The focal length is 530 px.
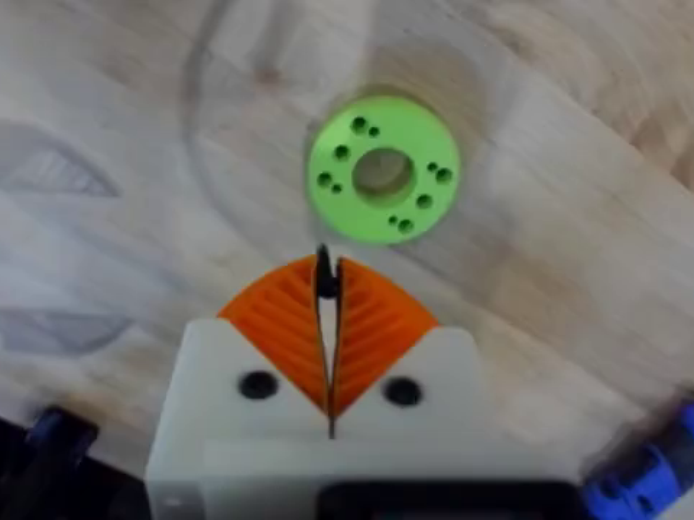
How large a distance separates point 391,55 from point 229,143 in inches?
4.25

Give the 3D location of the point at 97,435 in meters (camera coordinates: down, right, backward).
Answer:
(0.148, -0.209, -0.434)

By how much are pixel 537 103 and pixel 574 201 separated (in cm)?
7.1

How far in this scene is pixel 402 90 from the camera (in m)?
0.305

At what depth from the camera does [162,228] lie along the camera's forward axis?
344 mm

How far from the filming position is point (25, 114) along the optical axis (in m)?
0.306

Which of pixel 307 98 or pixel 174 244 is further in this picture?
pixel 174 244

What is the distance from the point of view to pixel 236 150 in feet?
1.051

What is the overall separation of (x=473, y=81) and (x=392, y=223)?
0.306 feet

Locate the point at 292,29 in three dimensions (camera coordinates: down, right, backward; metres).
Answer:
(-0.127, -0.030, -0.288)

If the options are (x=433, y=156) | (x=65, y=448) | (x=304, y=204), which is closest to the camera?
(x=433, y=156)

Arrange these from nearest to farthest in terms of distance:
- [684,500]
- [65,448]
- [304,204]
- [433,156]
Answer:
[433,156], [304,204], [65,448], [684,500]

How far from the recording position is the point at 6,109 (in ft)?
0.997

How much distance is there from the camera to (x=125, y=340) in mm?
388

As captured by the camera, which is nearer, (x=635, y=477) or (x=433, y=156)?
(x=433, y=156)

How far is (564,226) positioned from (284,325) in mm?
253

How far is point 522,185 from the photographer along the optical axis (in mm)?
336

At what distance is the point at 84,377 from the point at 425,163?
1.007 feet

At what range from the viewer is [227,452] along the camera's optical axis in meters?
0.109

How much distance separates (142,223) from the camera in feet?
1.123

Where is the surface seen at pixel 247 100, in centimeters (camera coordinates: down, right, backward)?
(-9.4, -5.8, -30.5)

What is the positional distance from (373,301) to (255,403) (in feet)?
0.192

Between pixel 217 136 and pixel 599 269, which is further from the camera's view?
pixel 599 269
